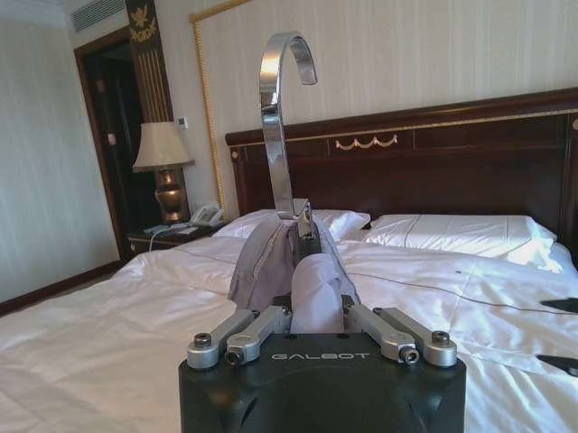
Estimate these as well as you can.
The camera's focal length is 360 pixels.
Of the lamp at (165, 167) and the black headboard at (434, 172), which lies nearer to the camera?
black headboard
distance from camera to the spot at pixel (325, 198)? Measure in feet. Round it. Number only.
7
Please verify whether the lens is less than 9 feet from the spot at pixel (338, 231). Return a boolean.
true
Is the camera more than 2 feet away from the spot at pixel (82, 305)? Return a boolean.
true
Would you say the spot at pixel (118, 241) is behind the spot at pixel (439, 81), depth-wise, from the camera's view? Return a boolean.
true
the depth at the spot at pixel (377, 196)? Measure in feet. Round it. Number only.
7
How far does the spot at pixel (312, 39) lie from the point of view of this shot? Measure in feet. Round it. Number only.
7
